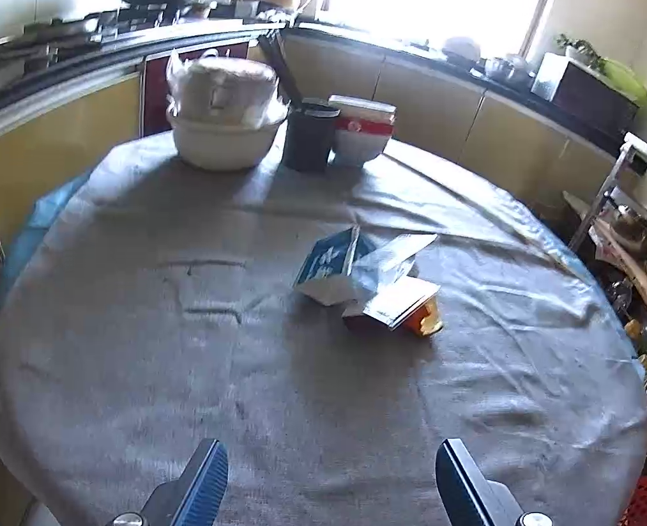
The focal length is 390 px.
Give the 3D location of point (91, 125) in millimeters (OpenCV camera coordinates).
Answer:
(-413, -272, 595)

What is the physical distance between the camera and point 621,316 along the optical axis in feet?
3.144

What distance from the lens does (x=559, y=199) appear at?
61.57 inches

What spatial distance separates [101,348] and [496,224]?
0.616m

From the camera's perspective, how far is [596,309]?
0.490 metres

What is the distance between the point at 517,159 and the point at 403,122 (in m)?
0.517

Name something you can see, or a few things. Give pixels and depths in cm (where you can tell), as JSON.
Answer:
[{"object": "round table", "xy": [266, 405], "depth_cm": 28.0}, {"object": "orange packet", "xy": [407, 309], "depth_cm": 34.3}, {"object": "dark cup", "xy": [308, 137], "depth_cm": 59.2}, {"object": "crumpled wrapper", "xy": [391, 258]}, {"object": "bowl", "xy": [362, 130], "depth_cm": 61.2}, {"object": "white pot", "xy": [225, 124], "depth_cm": 51.1}]

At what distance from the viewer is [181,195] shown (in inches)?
19.44

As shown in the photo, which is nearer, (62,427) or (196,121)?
(62,427)

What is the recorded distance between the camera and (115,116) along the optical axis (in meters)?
0.660

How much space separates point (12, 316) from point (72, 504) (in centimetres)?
19.9

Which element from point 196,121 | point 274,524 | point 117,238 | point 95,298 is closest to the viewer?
point 274,524

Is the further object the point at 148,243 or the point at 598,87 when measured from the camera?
the point at 598,87

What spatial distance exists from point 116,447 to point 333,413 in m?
0.166

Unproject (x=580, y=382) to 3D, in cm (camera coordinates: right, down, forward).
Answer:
(30.4, 12.5, 37.5)

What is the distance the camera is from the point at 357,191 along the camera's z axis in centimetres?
59.8

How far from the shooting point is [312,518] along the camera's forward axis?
216 mm

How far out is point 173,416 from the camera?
0.255m
